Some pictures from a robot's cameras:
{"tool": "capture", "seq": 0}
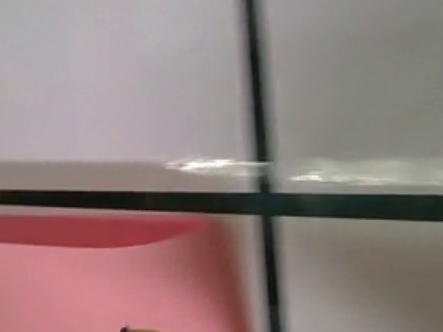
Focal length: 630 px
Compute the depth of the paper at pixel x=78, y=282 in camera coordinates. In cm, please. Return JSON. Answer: {"result_cm": 14.0}
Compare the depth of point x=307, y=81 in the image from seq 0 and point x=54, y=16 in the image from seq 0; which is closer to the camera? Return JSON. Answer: {"result": "point x=307, y=81 in the image from seq 0"}
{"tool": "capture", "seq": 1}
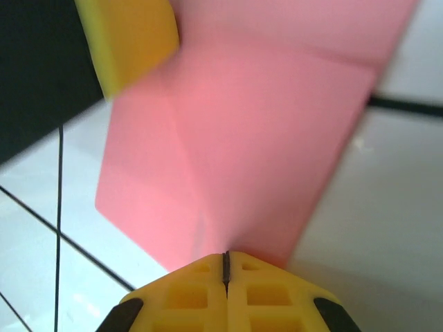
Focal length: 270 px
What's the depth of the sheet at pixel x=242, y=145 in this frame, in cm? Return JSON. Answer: {"result_cm": 8.8}
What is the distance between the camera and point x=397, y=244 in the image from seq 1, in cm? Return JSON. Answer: {"result_cm": 6.7}
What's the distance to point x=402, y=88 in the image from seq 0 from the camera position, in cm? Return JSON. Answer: {"result_cm": 10.0}
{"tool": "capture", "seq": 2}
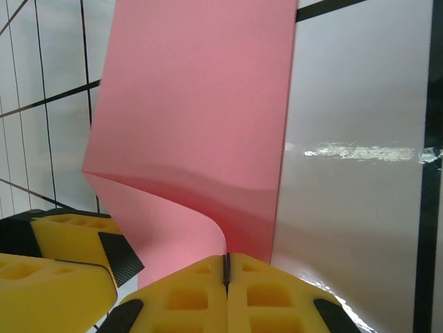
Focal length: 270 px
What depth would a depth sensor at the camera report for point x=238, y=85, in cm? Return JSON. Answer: {"result_cm": 10.7}
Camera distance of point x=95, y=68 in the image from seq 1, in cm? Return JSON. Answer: {"result_cm": 6.7}
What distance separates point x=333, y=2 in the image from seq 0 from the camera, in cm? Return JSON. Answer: {"result_cm": 10.3}
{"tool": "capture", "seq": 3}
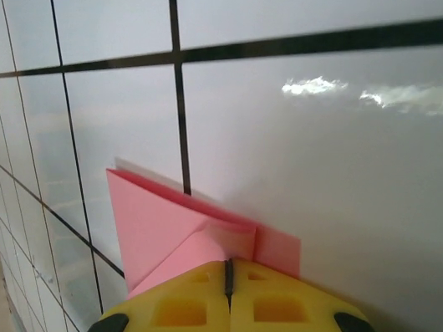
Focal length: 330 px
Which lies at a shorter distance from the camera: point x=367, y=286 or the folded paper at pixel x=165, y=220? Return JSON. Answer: {"result": "point x=367, y=286"}
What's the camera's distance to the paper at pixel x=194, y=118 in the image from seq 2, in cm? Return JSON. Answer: {"result_cm": 12.3}
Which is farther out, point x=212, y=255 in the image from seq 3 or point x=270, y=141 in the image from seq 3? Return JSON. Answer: {"result": "point x=212, y=255 in the image from seq 3"}
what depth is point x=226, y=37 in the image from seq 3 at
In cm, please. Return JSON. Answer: {"result_cm": 7.9}
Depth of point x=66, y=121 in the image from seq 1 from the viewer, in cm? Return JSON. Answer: {"result_cm": 6.7}
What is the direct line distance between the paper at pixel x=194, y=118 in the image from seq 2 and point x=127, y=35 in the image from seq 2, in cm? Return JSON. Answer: {"result_cm": 7.0}
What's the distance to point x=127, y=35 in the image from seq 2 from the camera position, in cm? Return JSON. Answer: {"result_cm": 15.1}
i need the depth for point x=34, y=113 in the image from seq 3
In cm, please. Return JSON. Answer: {"result_cm": 22.2}
